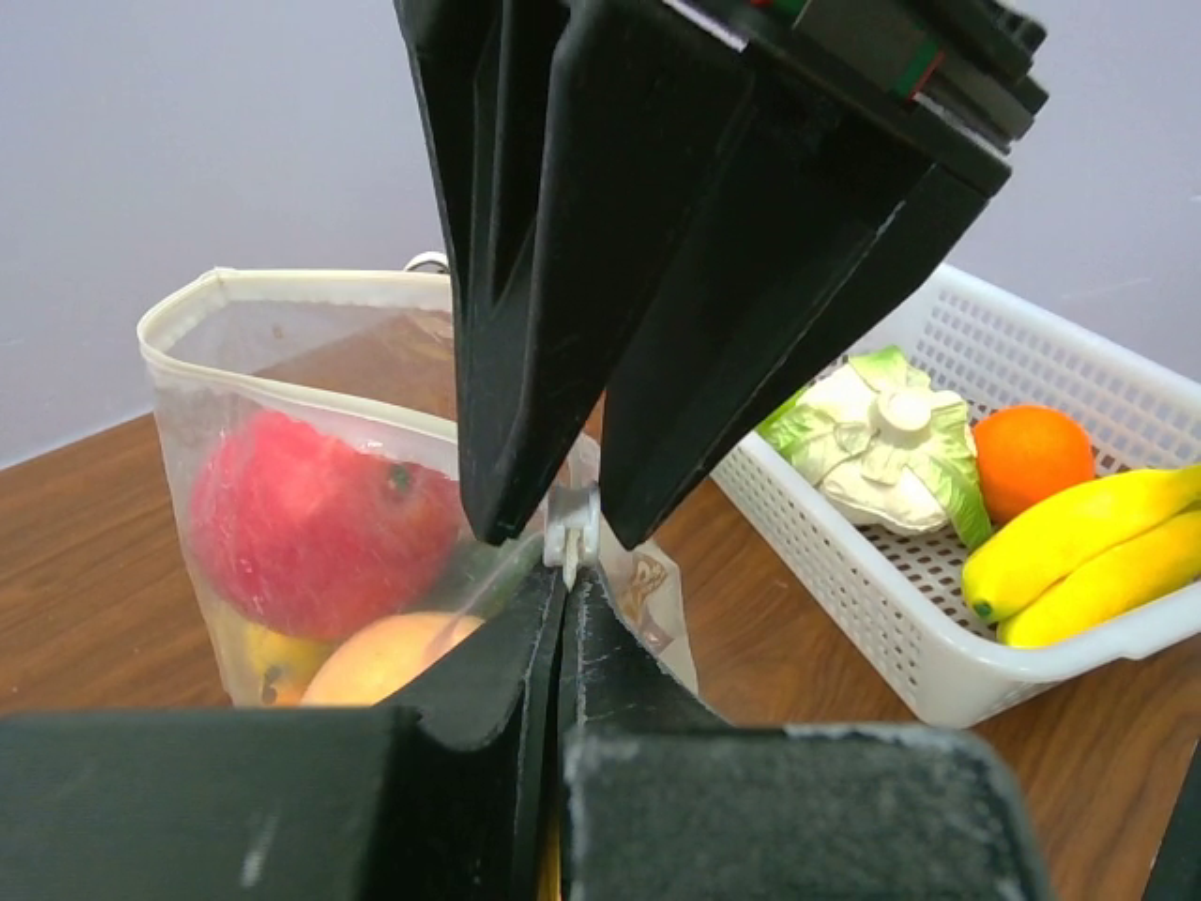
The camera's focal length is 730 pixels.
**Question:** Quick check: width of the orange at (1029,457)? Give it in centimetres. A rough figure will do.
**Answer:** about 7 centimetres

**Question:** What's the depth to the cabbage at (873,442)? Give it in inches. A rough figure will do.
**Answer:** about 17 inches

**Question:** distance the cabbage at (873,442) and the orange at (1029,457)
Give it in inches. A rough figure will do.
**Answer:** about 4 inches

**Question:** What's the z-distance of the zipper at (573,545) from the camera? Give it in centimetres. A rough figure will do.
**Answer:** about 14 centimetres

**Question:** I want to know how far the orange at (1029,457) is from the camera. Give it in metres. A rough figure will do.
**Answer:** about 0.42 metres

